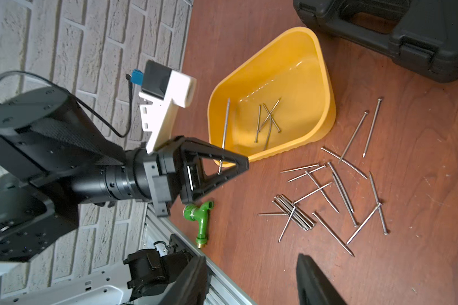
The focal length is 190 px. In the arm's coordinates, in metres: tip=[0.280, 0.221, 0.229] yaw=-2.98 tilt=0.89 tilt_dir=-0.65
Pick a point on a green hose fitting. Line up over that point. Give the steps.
Green hose fitting: at (194, 214)
Where the gripper would land: (357, 218)
Error right in the picture ≈ -0.352 m
Error up in the picture ≈ -0.022 m, after correcting for the viewing angle (in raw pixels, the point is above the landing spot)
Picture right, in the arm's axes = (cos(yaw), sin(yaw)) = (cos(-2.98), sin(-2.98)) = (-0.987, -0.161)
Picture up, in the arm's axes = (-sin(yaw), cos(yaw)) = (0.161, -0.987)
Move = error right × picture right + error up × picture up = -0.352 × (-0.987, -0.161) + (-0.022) × (0.161, -0.987) = (0.344, 0.078) m
New position = tip + move = (0.280, 0.221) + (0.344, 0.078) = (0.624, 0.299) m
Distance to move = √(0.344² + 0.078²) = 0.353 m
Already lined up (within 0.02 m)? 0.353 ≥ 0.02, so no
